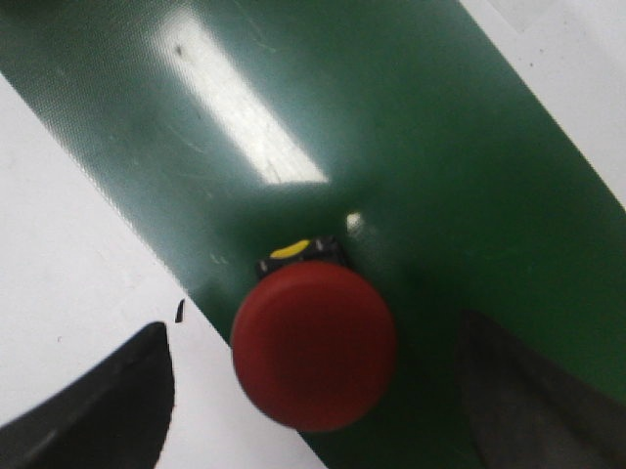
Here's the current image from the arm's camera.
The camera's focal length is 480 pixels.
Q: Give the lateral move that would center the gripper on the red button. Tell me briefly.
A: For the red button: 0.2 centimetres left.
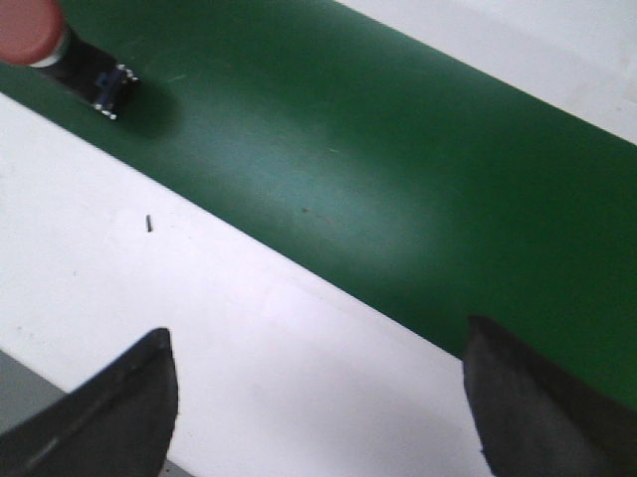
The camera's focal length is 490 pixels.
Q: Give the lateral move that would center the gripper on the red button. Tell me briefly.
A: For the red button: 11.7 centimetres left.
